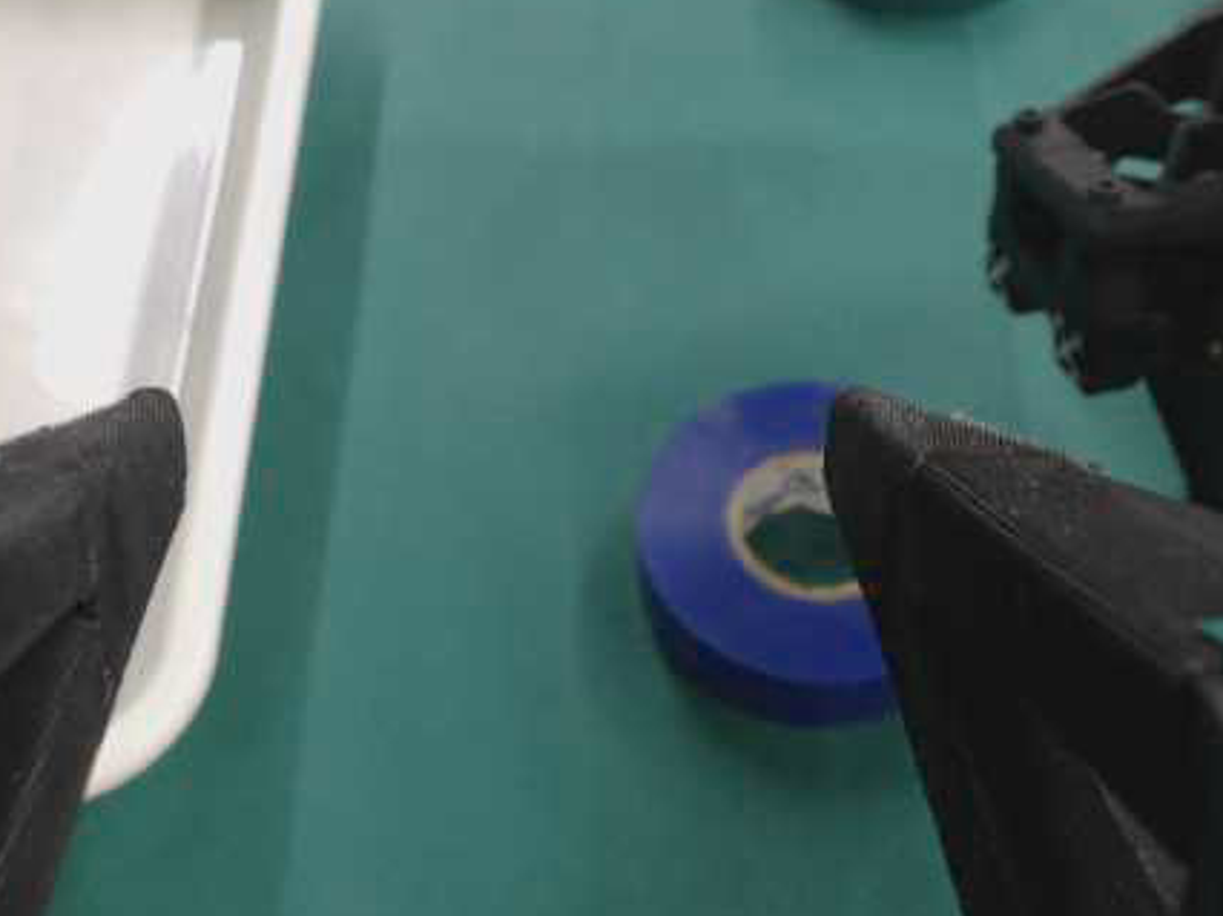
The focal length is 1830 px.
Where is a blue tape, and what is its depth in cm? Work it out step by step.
Position in the image: (779, 647)
Edges: (722, 402), (782, 718)
Apparent span = √((782 - 722)² + (718 - 402)²) = 322 px
Real span ≈ 7.1 cm
Distance from the camera = focal length · real span / apparent span = 1830 · 7.1 / 322 = 40.4 cm
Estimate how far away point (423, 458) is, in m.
0.42
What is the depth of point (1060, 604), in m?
0.11
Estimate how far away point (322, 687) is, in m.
0.39
